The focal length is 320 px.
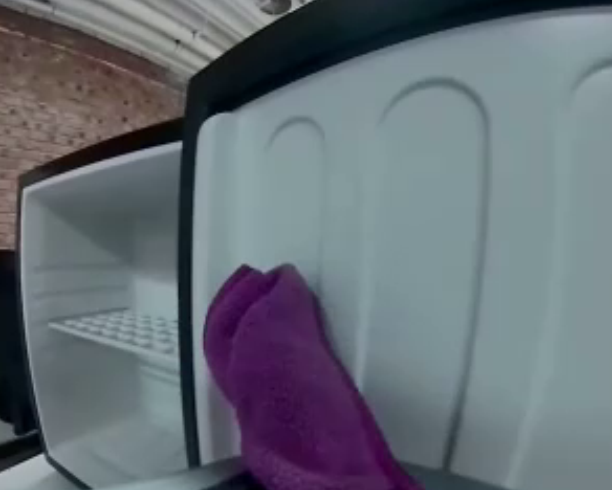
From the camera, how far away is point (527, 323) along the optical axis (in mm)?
65

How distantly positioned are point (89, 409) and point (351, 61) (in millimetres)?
590

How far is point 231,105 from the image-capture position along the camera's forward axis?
6.11 inches

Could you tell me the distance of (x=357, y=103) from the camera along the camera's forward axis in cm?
10.8

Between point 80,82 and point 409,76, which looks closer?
point 409,76

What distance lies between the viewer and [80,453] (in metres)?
0.37

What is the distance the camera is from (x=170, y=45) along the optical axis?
184.9 cm

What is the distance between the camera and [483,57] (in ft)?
0.26

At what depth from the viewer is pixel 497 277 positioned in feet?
0.23

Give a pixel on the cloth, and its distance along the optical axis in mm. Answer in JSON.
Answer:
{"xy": [296, 398], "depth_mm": 87}

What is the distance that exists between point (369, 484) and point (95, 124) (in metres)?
2.26

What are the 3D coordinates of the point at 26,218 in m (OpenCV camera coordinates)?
(-0.376, -0.049, 0.356)

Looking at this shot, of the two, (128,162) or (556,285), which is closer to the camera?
(556,285)

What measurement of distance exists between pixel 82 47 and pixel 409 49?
92.20 inches

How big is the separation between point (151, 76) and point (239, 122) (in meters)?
2.43

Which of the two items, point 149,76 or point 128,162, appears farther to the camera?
point 149,76

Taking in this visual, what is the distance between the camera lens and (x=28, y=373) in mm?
356

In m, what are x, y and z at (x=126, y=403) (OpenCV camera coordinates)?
(-0.333, 0.278, 0.490)
